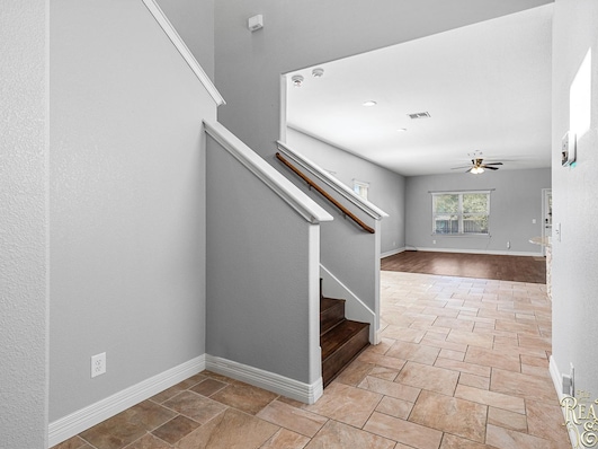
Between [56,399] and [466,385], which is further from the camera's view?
[466,385]

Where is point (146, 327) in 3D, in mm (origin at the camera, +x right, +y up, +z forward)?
(-911, -621, 2130)

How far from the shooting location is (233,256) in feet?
7.74

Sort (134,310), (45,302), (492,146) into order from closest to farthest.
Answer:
(45,302) < (134,310) < (492,146)

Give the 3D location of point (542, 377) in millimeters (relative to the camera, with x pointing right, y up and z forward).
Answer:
(1699, -1065, 2333)

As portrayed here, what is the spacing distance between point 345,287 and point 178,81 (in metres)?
2.12

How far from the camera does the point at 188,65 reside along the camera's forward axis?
238cm

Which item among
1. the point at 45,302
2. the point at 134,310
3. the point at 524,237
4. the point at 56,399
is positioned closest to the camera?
the point at 45,302

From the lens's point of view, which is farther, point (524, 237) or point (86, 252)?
point (524, 237)

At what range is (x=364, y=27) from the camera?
9.55 ft

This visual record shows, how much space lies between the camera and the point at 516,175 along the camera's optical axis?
9.88 meters

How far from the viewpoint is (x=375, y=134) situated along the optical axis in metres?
6.13

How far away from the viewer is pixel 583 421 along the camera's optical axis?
142cm

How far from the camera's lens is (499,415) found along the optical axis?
1.90 m

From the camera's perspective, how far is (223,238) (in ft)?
7.89

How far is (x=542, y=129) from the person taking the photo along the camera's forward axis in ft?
18.0

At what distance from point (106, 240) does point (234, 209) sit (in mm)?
767

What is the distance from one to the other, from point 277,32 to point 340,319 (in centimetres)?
279

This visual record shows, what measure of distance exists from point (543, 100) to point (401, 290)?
3144 mm

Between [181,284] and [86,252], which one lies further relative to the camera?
[181,284]

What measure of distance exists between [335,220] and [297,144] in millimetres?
3238

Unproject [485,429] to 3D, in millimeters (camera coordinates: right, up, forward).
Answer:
(991, -1081, 1784)

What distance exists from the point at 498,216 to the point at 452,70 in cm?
813
